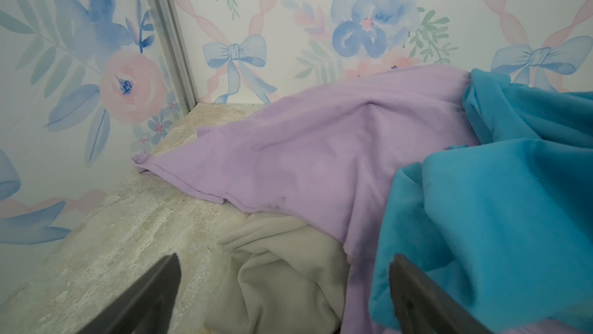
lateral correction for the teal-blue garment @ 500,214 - right
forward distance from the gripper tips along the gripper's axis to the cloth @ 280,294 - 4.1 cm
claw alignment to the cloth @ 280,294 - 0.1 cm left; 8.6 cm down
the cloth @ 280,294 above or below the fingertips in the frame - below
